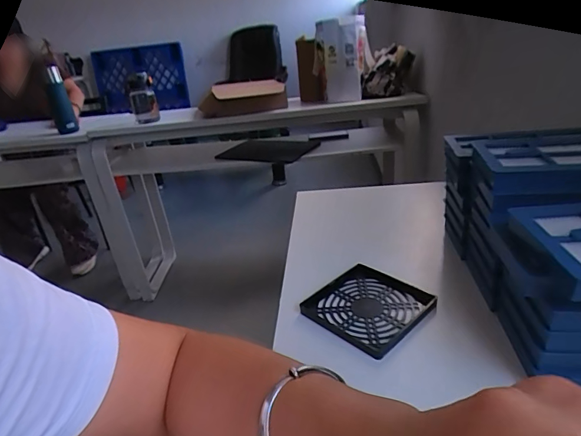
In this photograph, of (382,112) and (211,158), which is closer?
(382,112)

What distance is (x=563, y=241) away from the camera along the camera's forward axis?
25.9cm

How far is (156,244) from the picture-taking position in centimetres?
191.9

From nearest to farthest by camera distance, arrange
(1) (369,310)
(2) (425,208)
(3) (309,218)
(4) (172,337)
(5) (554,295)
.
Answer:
(5) (554,295) → (4) (172,337) → (1) (369,310) → (2) (425,208) → (3) (309,218)

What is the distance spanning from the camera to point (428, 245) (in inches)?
22.64

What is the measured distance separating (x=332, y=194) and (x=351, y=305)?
284 mm

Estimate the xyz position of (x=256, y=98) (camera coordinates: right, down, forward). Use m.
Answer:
(-0.109, -0.386, 1.261)

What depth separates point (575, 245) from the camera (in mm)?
259

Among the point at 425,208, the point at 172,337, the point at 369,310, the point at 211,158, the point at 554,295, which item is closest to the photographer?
the point at 554,295

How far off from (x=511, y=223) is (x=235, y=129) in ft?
3.758

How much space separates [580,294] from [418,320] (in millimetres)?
145

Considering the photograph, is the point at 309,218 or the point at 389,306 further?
the point at 309,218

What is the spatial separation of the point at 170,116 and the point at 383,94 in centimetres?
71.6

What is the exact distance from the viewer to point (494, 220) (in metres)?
0.327

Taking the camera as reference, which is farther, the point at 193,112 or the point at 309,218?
the point at 193,112

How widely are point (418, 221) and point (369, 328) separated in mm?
251

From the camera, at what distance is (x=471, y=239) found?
418 millimetres

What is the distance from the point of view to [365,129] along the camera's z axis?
1.472 metres

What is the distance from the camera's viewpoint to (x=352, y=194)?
642 mm

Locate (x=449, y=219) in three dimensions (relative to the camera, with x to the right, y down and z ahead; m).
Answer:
(0.197, 0.002, 0.483)

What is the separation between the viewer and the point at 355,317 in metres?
0.377

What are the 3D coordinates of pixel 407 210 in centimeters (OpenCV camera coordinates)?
(16.9, -1.1, 56.4)

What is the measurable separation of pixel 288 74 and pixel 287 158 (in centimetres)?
139.8
